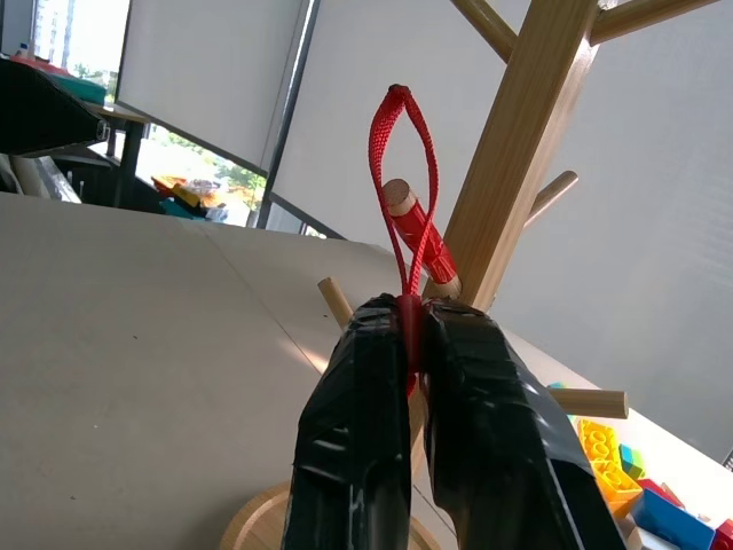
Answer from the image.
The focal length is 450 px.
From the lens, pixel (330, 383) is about 0.07 metres away.
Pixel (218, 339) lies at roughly 0.40 metres from the camera.
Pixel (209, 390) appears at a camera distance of 0.33 metres.
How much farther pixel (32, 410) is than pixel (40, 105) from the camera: 0.12 metres.
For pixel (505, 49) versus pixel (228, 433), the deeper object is pixel (228, 433).
